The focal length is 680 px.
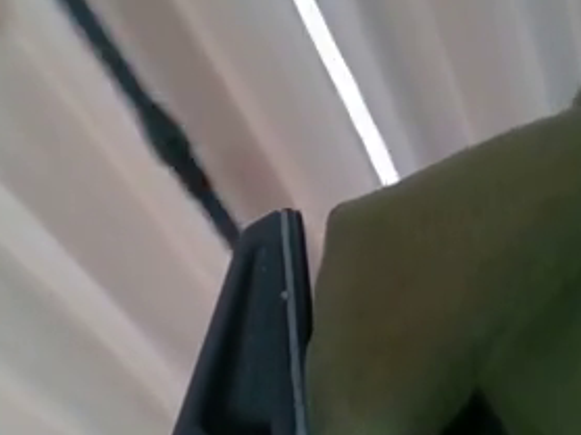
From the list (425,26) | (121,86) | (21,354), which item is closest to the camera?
(121,86)

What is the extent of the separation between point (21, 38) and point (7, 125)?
94 millimetres

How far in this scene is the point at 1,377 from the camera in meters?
0.973

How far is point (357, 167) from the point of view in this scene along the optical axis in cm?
83.3

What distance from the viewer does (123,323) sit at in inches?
37.10

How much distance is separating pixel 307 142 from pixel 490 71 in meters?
0.218

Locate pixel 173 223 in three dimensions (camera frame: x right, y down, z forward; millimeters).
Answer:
(-152, 9, 891)

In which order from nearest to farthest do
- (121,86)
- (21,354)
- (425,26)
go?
(121,86)
(425,26)
(21,354)

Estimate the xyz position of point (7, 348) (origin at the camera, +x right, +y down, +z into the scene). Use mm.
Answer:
(-402, 187, 947)

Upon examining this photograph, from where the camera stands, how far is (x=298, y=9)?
697 mm

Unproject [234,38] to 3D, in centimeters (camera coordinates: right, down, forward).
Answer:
(-5.9, -18.8, 73.7)

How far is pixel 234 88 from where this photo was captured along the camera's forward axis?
78.2 centimetres

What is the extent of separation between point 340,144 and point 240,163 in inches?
4.86

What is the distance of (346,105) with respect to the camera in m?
0.769

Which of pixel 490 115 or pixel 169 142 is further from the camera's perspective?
pixel 490 115

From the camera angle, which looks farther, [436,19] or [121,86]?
[436,19]

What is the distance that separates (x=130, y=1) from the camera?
694mm

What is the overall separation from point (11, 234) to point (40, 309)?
0.486 ft

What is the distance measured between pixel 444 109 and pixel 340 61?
0.481 feet

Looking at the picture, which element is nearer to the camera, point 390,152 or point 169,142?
point 169,142

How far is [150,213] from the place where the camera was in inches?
34.28

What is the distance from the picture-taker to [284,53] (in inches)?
28.97

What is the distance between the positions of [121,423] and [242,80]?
63.9cm
